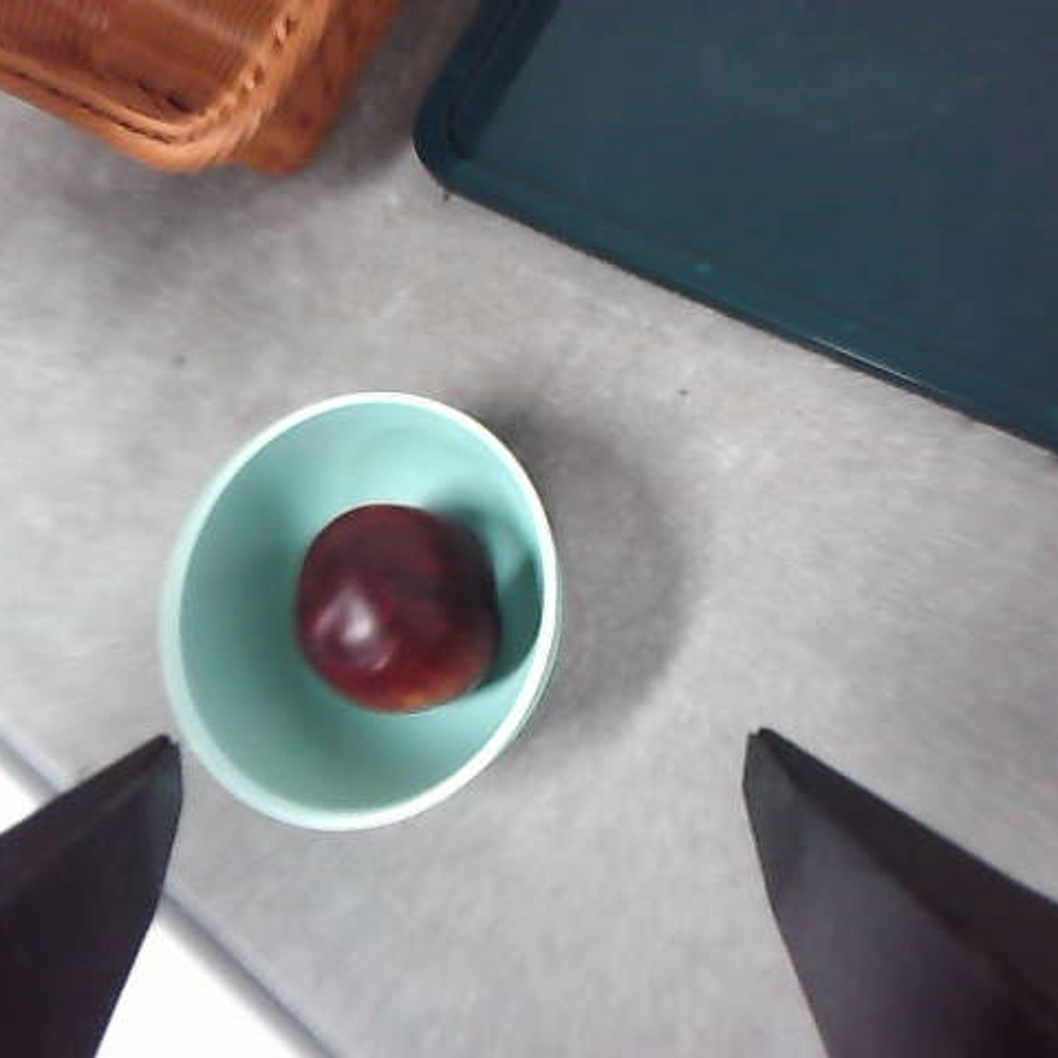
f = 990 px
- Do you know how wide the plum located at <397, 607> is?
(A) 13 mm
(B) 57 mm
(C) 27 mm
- (B)
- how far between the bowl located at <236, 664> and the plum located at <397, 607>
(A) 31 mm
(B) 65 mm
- (B)
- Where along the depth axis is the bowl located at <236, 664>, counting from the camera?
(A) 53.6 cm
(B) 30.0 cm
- (B)
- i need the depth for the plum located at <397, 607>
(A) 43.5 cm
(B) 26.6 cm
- (B)
